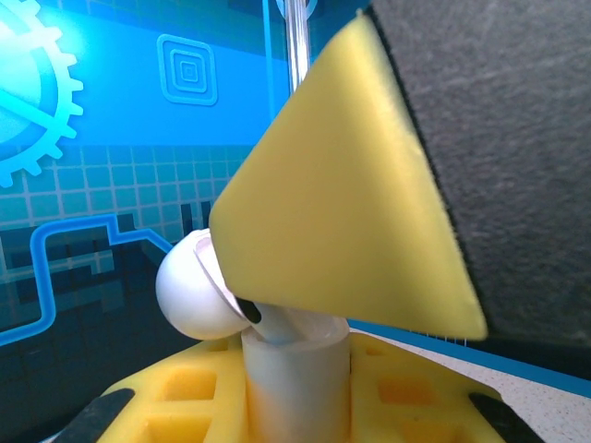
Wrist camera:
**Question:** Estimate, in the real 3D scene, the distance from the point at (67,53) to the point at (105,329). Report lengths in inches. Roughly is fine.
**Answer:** 16

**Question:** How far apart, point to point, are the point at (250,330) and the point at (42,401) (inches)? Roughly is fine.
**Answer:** 24

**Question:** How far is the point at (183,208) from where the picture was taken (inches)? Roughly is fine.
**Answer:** 26

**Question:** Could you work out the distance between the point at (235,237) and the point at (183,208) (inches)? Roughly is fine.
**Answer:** 25

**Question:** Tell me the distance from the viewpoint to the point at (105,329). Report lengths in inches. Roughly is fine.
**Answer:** 22

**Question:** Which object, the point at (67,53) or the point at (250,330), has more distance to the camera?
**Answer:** point at (67,53)

